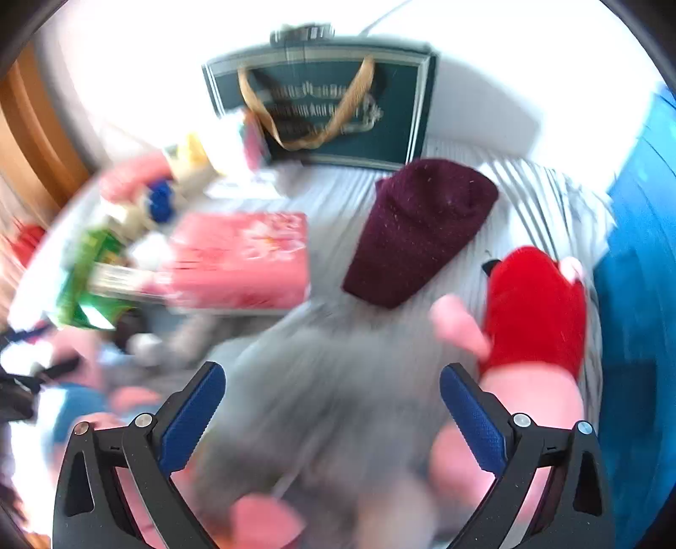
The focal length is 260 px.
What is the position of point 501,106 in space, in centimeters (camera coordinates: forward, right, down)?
(30.6, 30.0, -32.5)

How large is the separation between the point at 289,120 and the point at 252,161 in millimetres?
73

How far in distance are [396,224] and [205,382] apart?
19.2 centimetres

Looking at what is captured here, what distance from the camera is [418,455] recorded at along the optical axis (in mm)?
152

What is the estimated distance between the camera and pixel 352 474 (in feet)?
0.490

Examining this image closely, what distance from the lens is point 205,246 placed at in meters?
0.179

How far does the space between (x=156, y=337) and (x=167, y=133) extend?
536 millimetres

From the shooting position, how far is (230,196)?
297 millimetres

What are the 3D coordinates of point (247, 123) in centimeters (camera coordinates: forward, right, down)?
(26.9, -10.8, -20.8)

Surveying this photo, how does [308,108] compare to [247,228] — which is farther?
[308,108]

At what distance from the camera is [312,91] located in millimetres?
246

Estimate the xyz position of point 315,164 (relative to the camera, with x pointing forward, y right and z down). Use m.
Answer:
(0.323, -0.024, -0.166)

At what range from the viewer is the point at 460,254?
234mm

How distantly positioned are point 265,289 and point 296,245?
4.1 cm

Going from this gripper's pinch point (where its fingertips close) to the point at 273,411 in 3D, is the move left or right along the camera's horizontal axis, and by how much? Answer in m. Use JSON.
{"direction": "left", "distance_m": 0.045}

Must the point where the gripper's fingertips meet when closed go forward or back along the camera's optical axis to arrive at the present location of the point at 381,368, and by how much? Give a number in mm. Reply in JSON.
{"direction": "forward", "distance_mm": 58}

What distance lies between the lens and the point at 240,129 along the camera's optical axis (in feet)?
0.871

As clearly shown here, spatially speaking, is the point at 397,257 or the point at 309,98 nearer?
the point at 397,257

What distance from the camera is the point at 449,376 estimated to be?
10.0 centimetres

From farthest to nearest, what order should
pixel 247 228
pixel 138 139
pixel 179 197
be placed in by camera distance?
pixel 138 139
pixel 179 197
pixel 247 228

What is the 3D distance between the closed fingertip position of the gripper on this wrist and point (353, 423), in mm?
73

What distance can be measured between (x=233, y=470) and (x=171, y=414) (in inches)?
4.98

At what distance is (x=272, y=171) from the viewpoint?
312 mm

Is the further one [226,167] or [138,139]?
[138,139]

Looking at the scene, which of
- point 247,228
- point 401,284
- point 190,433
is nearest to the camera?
point 190,433

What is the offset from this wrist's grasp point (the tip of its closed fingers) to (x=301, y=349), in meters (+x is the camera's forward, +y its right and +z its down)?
(0.068, -0.026, 0.011)

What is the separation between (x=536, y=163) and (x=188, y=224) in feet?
1.985
